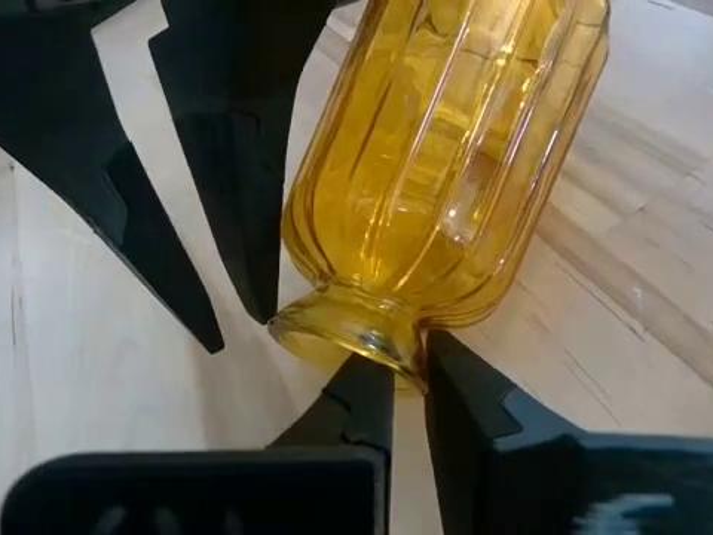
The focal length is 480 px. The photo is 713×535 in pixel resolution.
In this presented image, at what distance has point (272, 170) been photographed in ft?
0.34

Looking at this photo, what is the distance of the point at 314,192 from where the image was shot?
4.38 inches

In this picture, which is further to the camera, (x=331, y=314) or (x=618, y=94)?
(x=618, y=94)

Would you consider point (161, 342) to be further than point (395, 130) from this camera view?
Yes

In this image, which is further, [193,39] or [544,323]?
[544,323]

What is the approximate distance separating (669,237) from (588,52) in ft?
0.19

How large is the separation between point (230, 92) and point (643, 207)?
4.79 inches

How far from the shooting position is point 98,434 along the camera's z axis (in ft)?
0.54

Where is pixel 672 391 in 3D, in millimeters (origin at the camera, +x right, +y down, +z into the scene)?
(76, 30, 114)

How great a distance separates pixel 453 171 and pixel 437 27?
33 mm

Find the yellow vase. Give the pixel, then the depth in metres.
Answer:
(447, 165), 0.106 metres

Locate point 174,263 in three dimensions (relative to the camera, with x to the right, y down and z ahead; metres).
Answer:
(-0.043, -0.001, 0.116)

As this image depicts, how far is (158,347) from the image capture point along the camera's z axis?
0.18m

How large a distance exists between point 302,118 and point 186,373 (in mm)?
125

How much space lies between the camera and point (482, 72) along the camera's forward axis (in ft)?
0.35

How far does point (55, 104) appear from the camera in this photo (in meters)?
0.09

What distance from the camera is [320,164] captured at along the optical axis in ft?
0.37

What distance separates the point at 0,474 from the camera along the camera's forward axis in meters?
0.17
